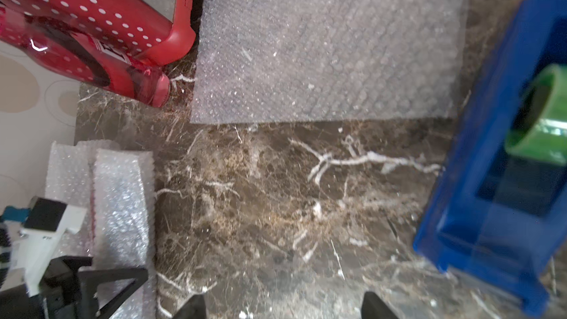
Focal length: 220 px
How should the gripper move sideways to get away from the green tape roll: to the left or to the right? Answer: Left.
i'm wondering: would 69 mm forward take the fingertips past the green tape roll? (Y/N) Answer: Y.
